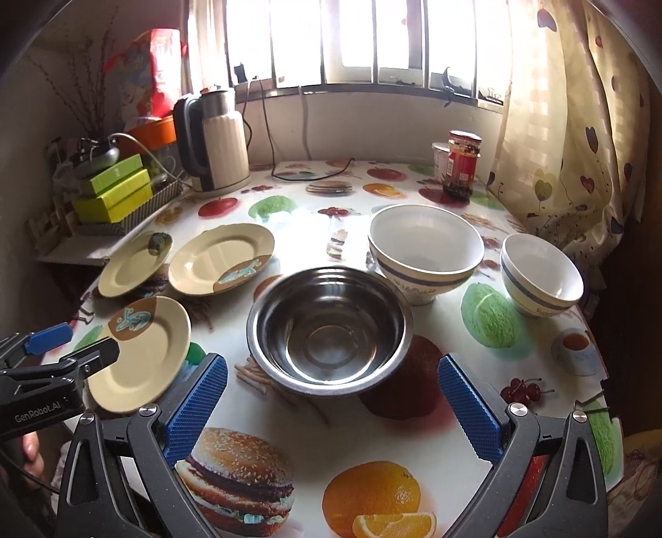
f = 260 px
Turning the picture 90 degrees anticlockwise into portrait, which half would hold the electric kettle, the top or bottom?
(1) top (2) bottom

2

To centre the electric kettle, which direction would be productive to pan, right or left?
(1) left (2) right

1

